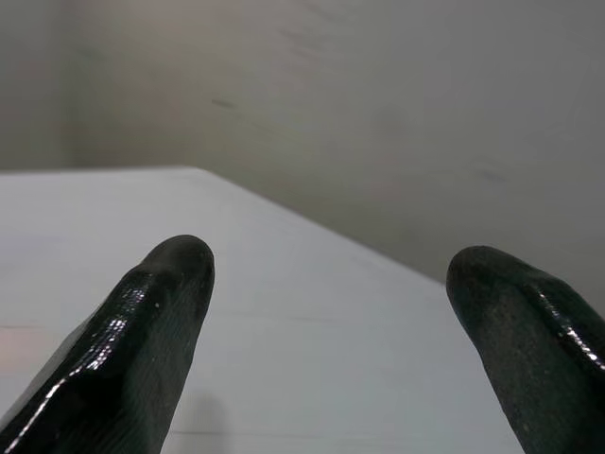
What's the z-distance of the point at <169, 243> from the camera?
Around 0.090 m.

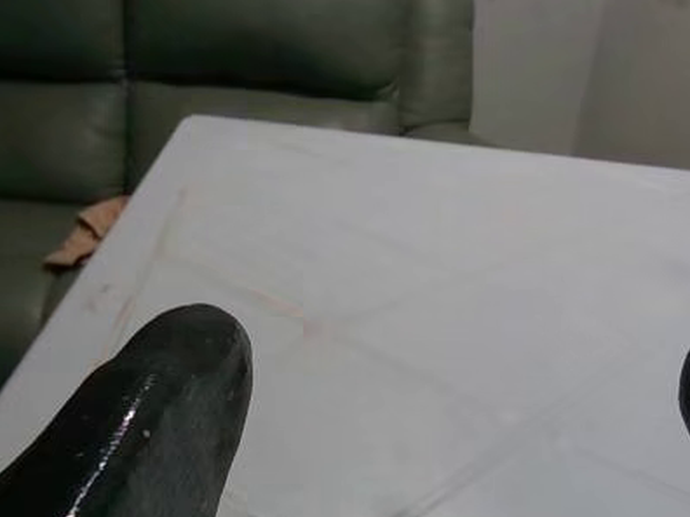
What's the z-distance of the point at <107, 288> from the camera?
Around 0.370 m.

